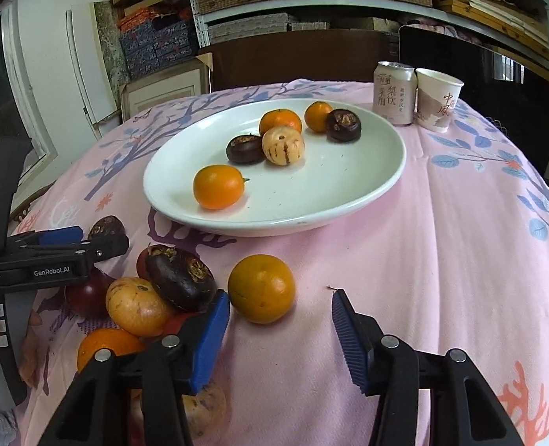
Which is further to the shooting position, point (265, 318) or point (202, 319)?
point (265, 318)

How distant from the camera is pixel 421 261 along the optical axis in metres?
0.14

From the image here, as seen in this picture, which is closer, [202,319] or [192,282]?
[202,319]

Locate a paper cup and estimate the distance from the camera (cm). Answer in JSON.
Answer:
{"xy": [437, 100], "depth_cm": 24.2}

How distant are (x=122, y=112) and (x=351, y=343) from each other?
1.66m

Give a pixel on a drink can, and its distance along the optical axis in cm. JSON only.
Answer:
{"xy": [394, 94], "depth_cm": 26.9}

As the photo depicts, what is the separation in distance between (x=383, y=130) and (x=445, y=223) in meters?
0.12

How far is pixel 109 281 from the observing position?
154 millimetres

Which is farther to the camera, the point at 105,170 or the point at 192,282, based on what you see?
the point at 105,170

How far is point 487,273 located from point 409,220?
0.254 feet

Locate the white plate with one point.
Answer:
(359, 198)

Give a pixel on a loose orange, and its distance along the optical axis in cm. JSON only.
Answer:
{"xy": [261, 288], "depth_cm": 11.7}

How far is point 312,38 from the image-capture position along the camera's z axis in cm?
83.0

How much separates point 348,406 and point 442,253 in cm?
12.1

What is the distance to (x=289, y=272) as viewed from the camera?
5.02 inches

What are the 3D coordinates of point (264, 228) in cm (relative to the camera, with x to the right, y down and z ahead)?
(-0.6, 0.3, 13.7)

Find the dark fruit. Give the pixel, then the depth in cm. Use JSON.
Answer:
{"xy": [105, 225], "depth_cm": 18.7}

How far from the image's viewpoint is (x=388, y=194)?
0.641 feet

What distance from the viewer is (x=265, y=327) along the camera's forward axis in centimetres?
13.0

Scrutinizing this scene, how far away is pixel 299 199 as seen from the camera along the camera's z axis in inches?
7.70

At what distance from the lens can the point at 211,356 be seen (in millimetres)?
80

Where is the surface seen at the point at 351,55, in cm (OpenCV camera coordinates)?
(32.8, -74.0, 83.4)
